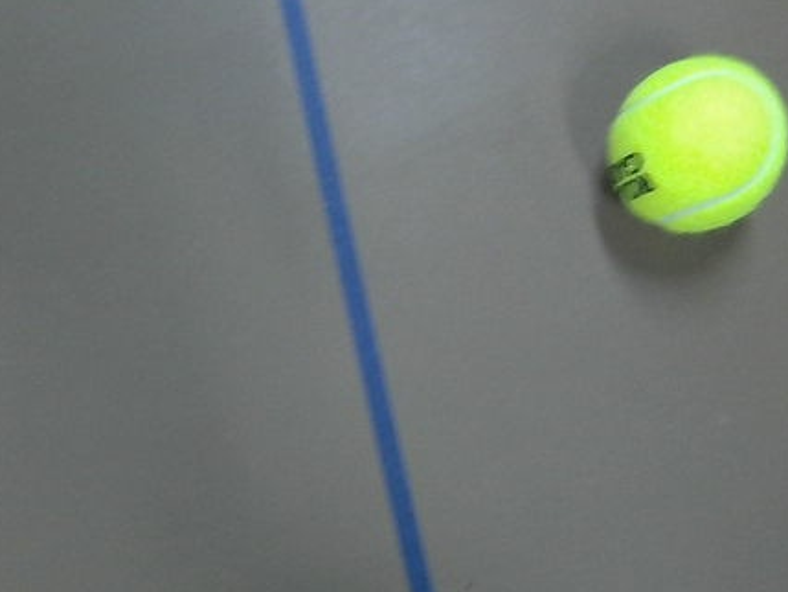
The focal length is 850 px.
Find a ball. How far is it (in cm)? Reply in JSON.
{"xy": [700, 129], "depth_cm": 32.9}
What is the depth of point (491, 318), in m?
0.357
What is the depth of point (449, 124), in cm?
36.6
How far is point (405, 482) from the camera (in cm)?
35.1
